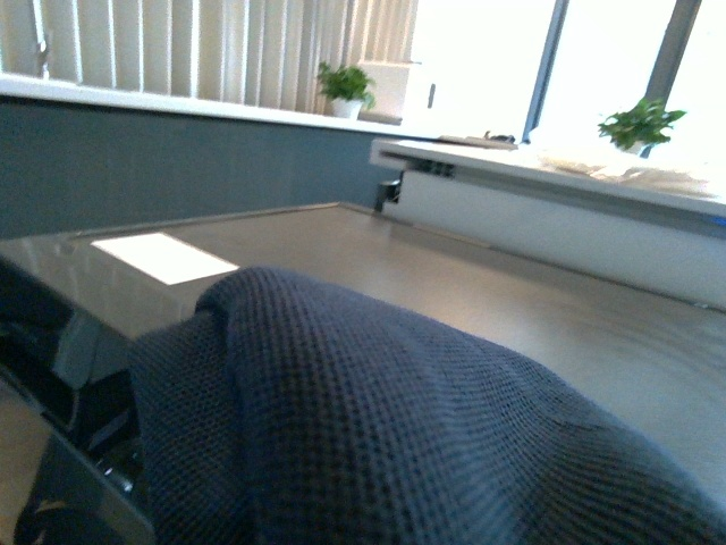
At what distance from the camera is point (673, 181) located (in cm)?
57.3

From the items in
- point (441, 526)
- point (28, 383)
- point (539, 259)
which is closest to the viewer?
point (441, 526)

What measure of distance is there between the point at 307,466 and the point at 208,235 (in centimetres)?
45.7

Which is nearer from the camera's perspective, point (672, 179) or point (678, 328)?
point (678, 328)

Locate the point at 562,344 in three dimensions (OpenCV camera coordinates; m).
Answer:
(0.161, 0.054, 0.364)

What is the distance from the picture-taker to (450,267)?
537mm

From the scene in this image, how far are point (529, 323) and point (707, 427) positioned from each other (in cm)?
15.3

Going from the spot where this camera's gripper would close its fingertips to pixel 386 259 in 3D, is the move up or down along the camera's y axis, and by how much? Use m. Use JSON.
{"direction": "up", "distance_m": 0.044}

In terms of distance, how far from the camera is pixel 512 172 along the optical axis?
66.3 centimetres

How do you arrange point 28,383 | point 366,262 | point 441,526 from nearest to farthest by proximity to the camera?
point 441,526 < point 28,383 < point 366,262

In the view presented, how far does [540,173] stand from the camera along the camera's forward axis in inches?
25.12

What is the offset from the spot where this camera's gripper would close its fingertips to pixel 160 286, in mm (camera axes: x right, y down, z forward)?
(-163, -16, 243)

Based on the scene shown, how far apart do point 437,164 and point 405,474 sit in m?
0.719

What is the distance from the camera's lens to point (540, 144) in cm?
78.6

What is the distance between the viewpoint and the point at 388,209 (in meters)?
0.776

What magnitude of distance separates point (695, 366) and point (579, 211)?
0.312 m

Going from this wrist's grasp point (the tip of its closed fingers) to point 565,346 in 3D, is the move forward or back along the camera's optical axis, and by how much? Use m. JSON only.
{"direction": "forward", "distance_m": 0.260}

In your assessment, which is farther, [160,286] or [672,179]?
[672,179]

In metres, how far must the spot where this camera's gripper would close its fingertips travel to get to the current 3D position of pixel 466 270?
0.452

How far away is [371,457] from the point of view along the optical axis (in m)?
0.061

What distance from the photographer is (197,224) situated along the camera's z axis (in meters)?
0.512

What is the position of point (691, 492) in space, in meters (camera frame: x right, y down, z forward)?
(0.049, 0.032, 0.066)

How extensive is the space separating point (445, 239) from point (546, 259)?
14.9 centimetres

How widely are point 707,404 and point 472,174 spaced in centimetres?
47.8

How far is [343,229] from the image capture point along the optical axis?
2.031ft

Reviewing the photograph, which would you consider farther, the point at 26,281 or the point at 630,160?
the point at 630,160

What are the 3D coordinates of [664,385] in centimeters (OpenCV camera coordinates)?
(21.4, 7.7, 31.8)
